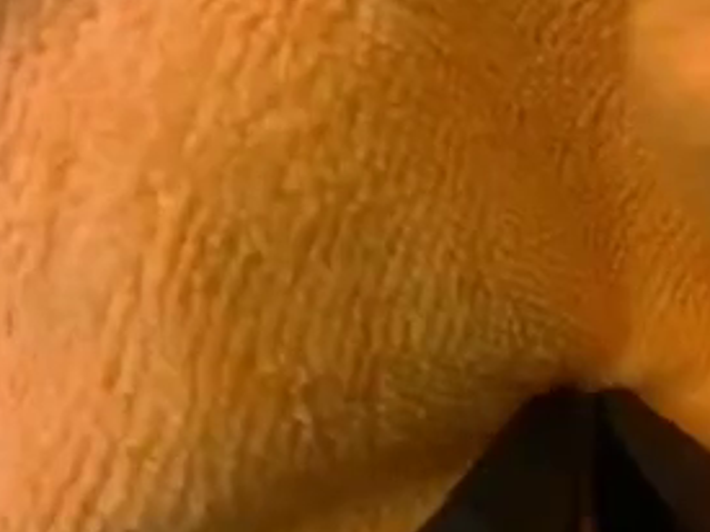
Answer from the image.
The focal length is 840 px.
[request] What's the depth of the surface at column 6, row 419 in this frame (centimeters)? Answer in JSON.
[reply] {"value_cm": 10.3}
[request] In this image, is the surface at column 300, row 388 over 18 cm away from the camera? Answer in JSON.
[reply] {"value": false}
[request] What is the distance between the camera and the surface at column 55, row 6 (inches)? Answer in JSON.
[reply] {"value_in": 3.7}
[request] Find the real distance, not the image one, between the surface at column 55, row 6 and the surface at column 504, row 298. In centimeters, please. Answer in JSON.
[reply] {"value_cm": 5.9}
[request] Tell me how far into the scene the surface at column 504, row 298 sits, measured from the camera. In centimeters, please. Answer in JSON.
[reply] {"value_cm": 10.5}
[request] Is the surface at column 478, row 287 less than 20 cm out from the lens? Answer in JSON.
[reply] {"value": true}
